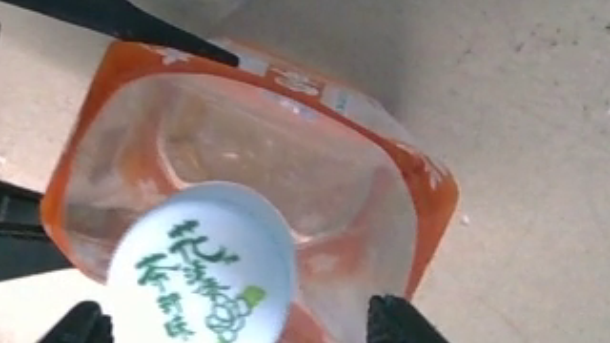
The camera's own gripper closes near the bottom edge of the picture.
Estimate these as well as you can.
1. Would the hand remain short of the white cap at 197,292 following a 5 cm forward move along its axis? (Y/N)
N
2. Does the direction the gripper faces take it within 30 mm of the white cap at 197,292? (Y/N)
Y
